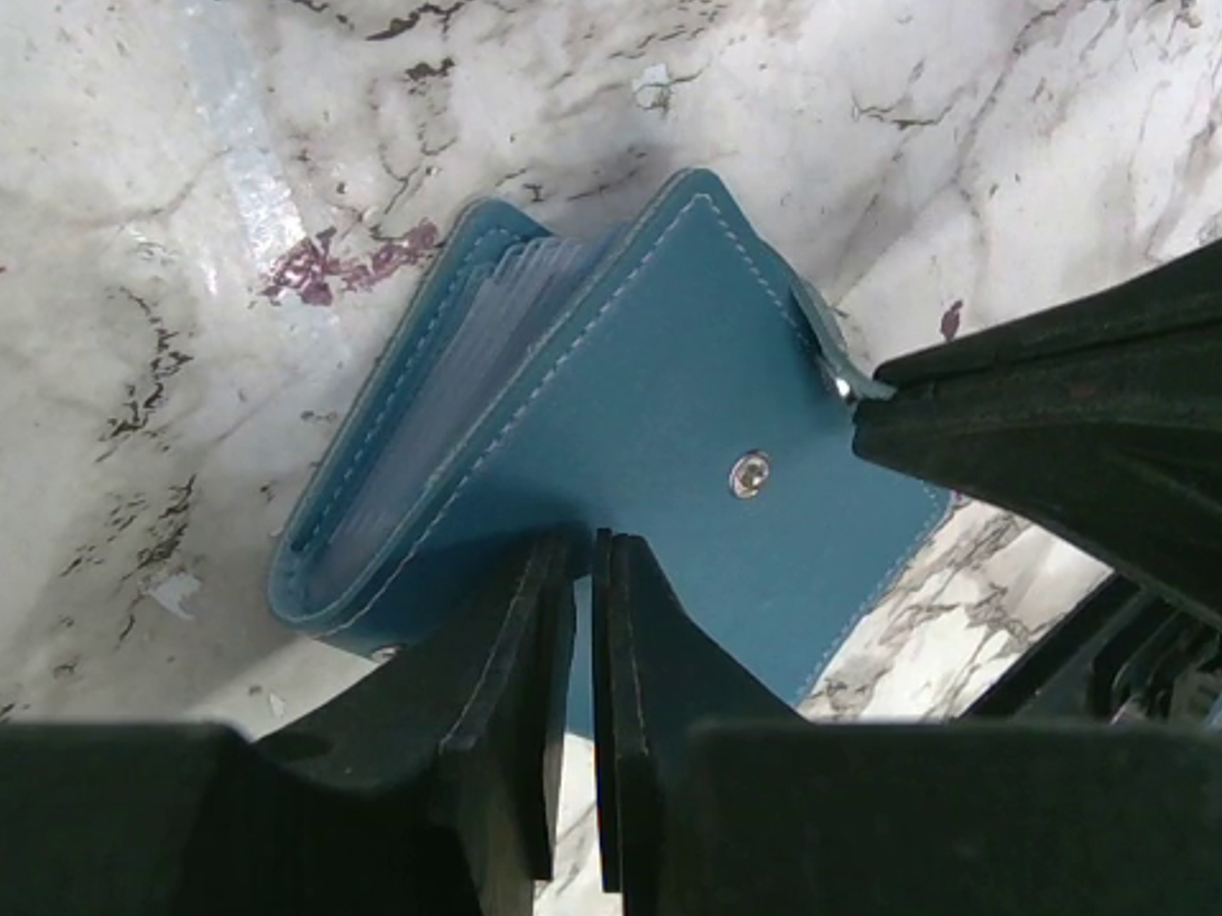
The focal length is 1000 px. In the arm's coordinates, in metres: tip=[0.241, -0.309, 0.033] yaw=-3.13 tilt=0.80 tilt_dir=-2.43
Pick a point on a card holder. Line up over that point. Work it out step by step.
Card holder: at (649, 381)
Spot straight below the gripper: (580, 557)
Error right in the image ≈ 0.012 m
Error up in the image ≈ 0.026 m
Image right, in the arm's axes = (cos(yaw), sin(yaw)) = (cos(-3.13), sin(-3.13)) = (-1.000, -0.012)
Image up, in the arm's axes = (-sin(yaw), cos(yaw)) = (0.012, -1.000)
Move = error right · image right + error up · image up = 0.012 · (-1.000, -0.012) + 0.026 · (0.012, -1.000) = (-0.012, -0.026) m
Goal = tip + move = (0.241, -0.309) + (-0.012, -0.026) = (0.229, -0.335) m
Distance to move = √((-0.012)² + (-0.026)²) = 0.029 m
Lined up already (within 0.02 m)? 0.029 ≥ 0.02, so no
